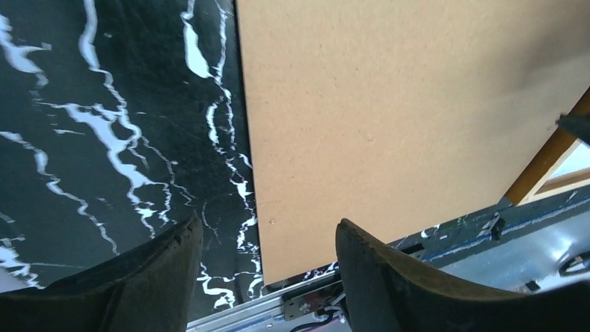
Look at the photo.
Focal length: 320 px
Relative to my gripper, is the brown backing board at x=410, y=93 on the left or the right?
(A) right (B) left

(A) right

In the direction the fingers point, how far is the brown backing board at x=410, y=93 ahead of the jaws?
(A) 2 inches (B) 4 inches

(B) 4 inches

